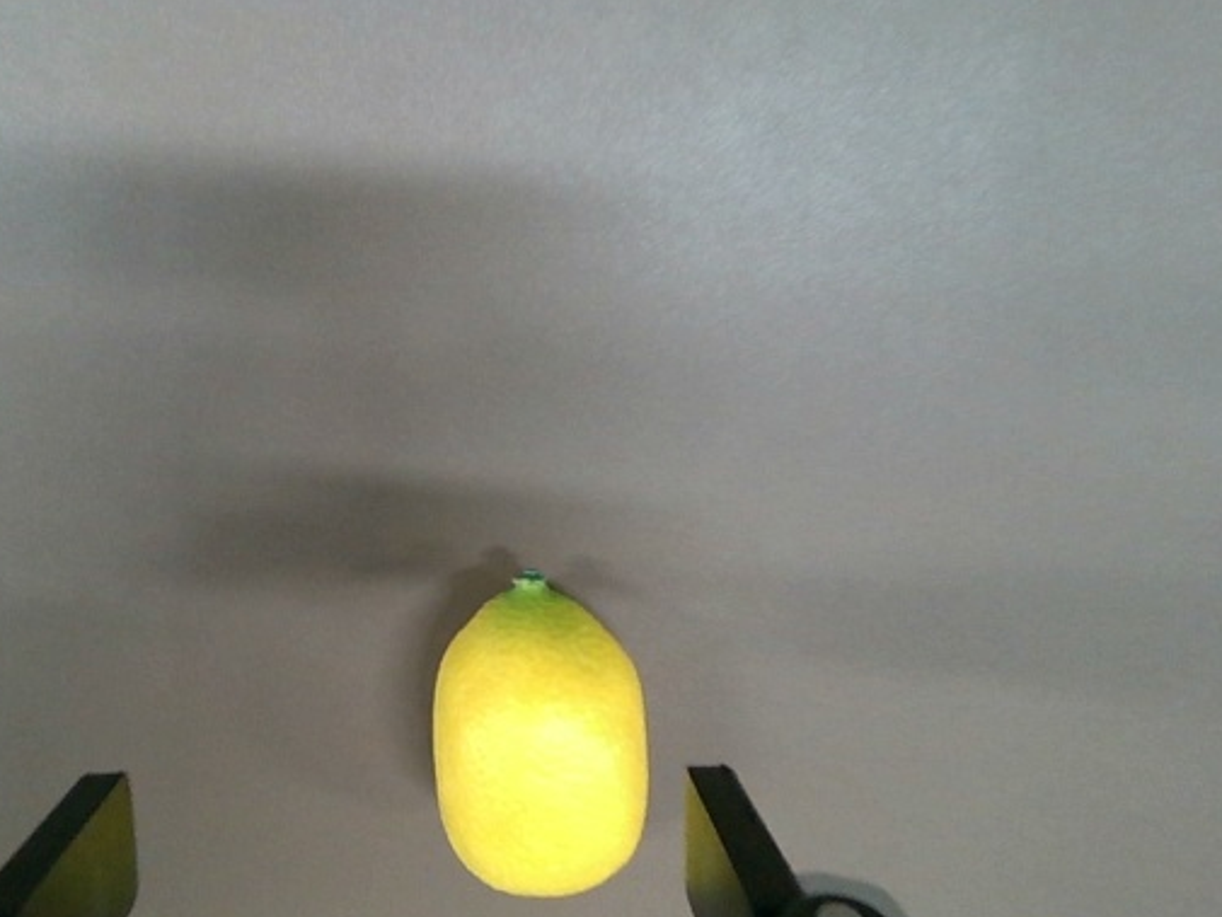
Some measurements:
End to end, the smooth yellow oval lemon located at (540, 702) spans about 8.6 centimetres.
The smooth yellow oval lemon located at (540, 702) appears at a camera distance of 23.3 centimetres.
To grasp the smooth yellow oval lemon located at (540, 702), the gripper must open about 5.6 centimetres.
